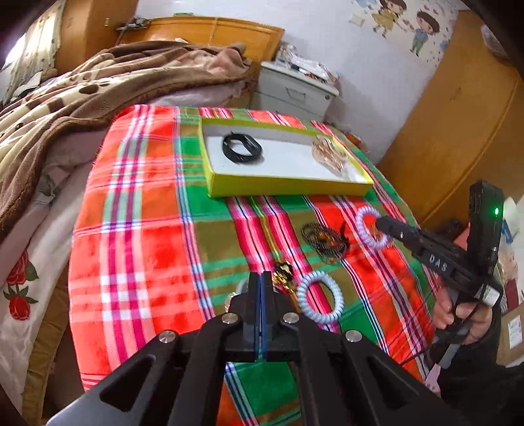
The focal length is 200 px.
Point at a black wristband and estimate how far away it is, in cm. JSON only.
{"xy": [250, 144], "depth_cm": 29.0}
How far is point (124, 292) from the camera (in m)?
0.130
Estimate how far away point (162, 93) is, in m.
0.417
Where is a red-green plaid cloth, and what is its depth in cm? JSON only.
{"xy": [159, 255], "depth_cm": 16.1}
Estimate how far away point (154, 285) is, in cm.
14.5
